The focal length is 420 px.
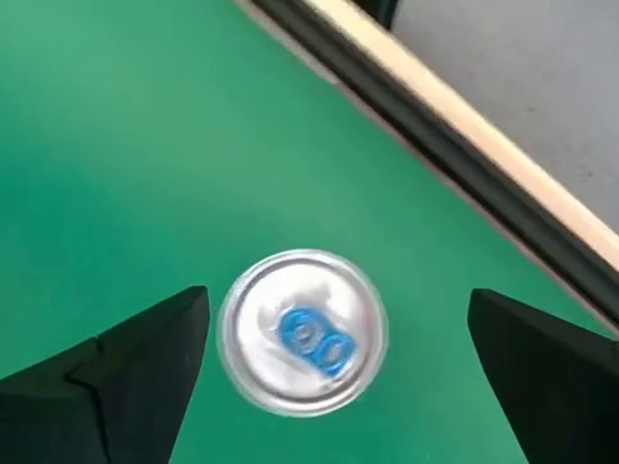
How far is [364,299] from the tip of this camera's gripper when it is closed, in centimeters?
2.7

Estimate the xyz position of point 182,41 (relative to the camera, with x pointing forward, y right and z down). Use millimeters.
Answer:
(289, -89, -133)

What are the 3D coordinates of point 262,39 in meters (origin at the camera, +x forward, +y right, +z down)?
(0.288, -0.033, -0.133)

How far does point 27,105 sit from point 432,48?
3.511 feet

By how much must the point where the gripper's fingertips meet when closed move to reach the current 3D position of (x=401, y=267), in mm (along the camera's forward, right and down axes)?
(157, 50, 3)

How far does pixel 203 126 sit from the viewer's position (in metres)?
0.281

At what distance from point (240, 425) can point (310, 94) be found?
0.219 metres

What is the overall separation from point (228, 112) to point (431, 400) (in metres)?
0.226

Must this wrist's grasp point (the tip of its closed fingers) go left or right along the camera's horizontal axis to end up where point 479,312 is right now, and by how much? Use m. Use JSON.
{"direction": "right", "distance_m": 0.034}

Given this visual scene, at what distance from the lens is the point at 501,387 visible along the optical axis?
0.094 m

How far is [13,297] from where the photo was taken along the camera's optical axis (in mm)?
271

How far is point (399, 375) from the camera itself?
25.9cm

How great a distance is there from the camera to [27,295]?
10.66 inches

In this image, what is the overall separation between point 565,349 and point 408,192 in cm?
20.4

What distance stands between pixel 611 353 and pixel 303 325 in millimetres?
80

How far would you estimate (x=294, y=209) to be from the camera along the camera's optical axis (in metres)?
0.273

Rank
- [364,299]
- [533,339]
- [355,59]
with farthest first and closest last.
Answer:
[355,59], [364,299], [533,339]

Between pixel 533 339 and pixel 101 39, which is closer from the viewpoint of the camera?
pixel 533 339

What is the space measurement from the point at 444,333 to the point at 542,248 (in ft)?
0.261

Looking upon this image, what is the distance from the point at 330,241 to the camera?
0.270 meters

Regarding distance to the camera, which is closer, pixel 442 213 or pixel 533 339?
pixel 533 339

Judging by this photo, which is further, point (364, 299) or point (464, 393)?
point (464, 393)

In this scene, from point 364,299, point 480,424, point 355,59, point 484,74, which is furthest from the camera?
point 484,74

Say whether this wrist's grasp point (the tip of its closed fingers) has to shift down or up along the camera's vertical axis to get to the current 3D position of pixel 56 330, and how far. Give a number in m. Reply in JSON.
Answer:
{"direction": "down", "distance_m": 0.045}

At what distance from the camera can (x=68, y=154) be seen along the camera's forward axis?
11.11 inches

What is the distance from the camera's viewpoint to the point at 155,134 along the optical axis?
0.925ft

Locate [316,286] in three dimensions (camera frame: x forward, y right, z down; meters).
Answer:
(0.133, 0.002, 0.017)
